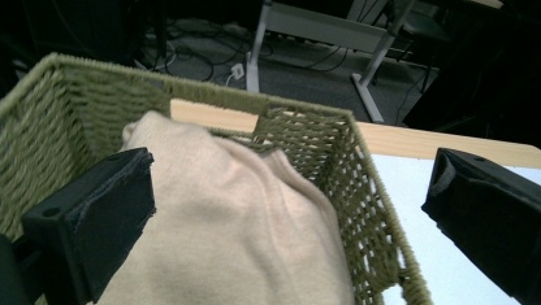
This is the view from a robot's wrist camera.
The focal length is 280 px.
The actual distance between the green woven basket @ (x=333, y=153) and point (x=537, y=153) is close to 0.568 m.
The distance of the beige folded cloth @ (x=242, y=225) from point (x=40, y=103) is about 0.170 m.
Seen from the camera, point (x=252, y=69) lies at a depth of 1.599 m.
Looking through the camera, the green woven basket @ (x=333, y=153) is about 0.286 m away.
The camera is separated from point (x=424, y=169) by 0.422 m.
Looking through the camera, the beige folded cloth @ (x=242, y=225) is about 0.196 m away.
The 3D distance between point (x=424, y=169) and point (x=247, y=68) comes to 1.339 m.
